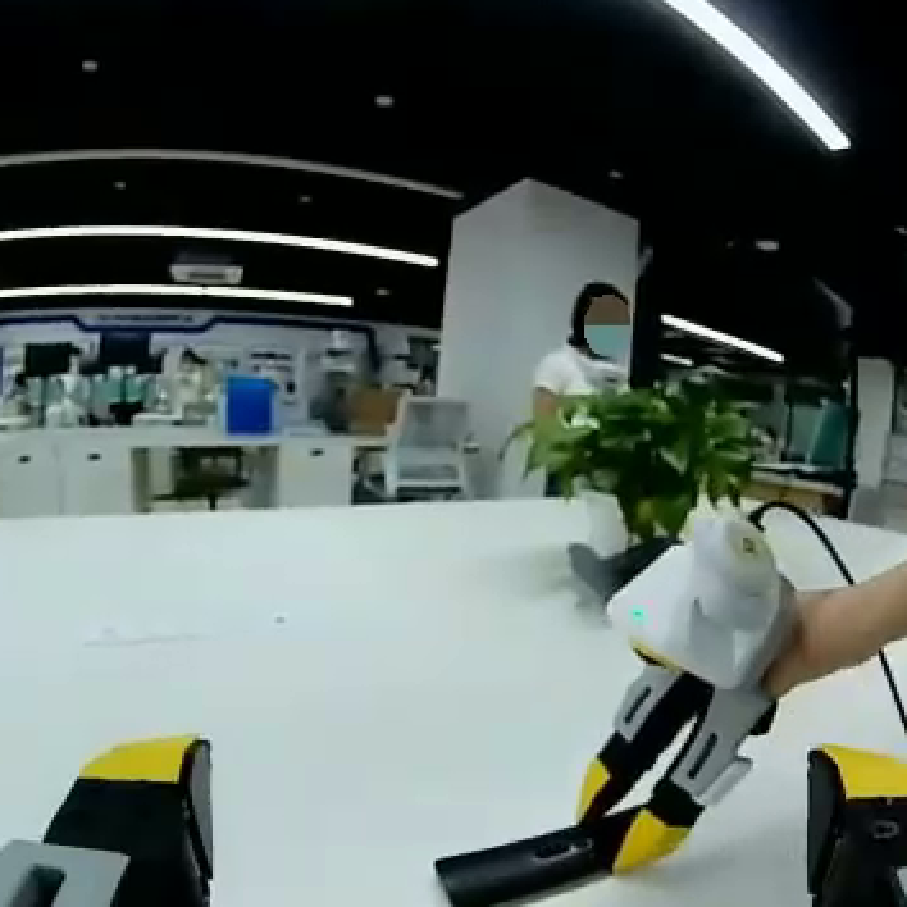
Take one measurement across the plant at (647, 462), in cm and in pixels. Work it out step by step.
Actual span ≈ 22.1 cm
Opposite edges: (635, 388), (660, 537)
Span in the image = √((660 - 635)² + (537 - 388)²) = 151 px
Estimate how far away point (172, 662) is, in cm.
41.9
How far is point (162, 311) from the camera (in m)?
4.345
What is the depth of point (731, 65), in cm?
162.7
